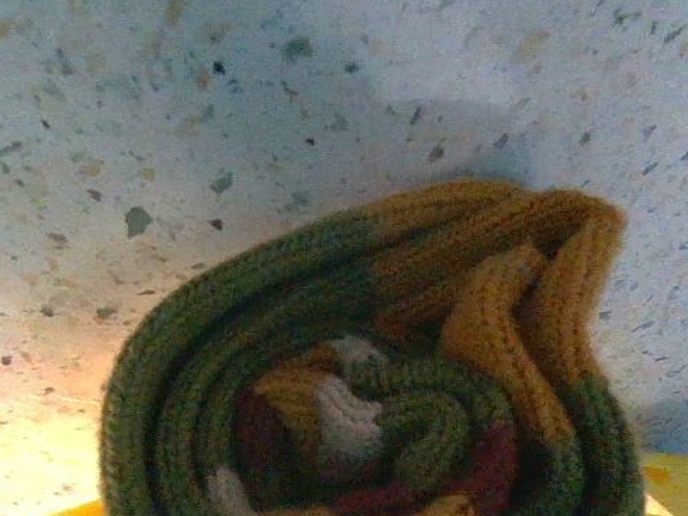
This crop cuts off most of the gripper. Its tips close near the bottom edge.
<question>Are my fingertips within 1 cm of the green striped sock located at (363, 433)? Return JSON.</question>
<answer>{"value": false}</answer>
